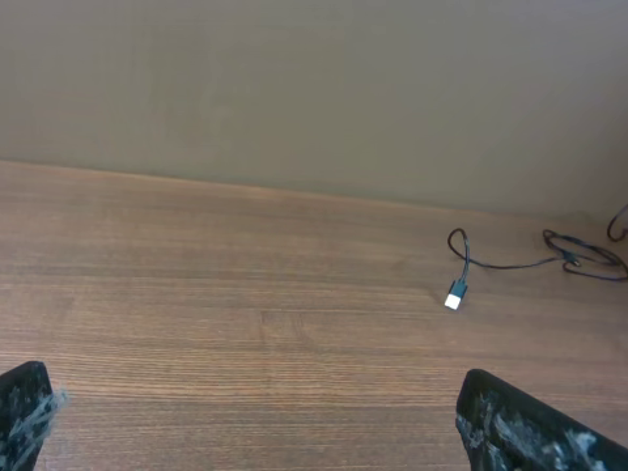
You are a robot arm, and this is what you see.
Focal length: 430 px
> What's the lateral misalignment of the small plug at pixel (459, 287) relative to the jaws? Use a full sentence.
Relative to the jaws, the side-to-side position of the small plug at pixel (459, 287) is 8.3 inches to the right.
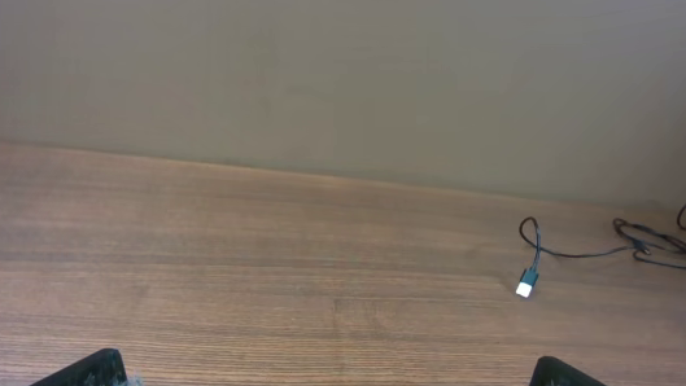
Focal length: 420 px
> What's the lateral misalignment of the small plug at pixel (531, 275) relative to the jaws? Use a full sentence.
Relative to the jaws, the side-to-side position of the small plug at pixel (531, 275) is 8.4 inches to the right.
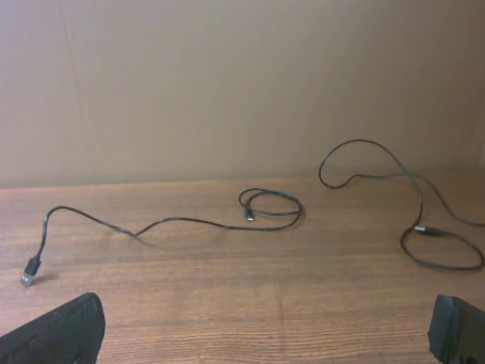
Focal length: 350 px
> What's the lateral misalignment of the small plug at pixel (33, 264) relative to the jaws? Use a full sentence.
Relative to the jaws, the side-to-side position of the small plug at pixel (33, 264) is 10.5 inches to the left.
